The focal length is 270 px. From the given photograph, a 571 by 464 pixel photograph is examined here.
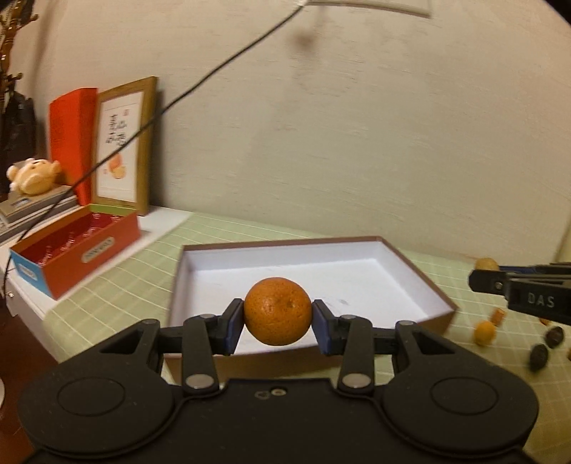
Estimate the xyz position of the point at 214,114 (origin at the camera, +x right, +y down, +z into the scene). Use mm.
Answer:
(-147, -287, 537)

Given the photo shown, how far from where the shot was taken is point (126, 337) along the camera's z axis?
0.260 ft

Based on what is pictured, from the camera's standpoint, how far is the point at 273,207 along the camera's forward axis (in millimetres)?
584

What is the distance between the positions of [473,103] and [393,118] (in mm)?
177

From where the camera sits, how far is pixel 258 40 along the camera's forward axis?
34.7cm

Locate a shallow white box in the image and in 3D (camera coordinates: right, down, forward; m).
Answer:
(410,271), at (0.198, 0.044, 0.366)

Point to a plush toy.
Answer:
[33,176]

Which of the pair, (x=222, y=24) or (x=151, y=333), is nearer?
(x=151, y=333)

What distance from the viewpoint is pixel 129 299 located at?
1.058ft

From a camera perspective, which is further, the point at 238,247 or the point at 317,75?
the point at 317,75

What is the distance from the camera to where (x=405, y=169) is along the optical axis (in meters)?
0.46

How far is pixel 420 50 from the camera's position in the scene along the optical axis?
35.1cm

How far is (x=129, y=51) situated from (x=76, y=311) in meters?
0.70

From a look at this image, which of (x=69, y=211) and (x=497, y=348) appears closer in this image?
(x=497, y=348)

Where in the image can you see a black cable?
(213, 71)

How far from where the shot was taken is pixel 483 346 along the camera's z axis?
26.0cm

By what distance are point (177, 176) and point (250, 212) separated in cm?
21.9

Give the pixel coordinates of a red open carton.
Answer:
(76, 246)

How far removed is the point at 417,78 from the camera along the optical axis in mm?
380

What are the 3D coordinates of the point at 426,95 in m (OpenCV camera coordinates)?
(0.275, -0.276, 0.389)

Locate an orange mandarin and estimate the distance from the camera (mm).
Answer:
(277, 310), 133 mm

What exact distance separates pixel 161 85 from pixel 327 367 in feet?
2.28
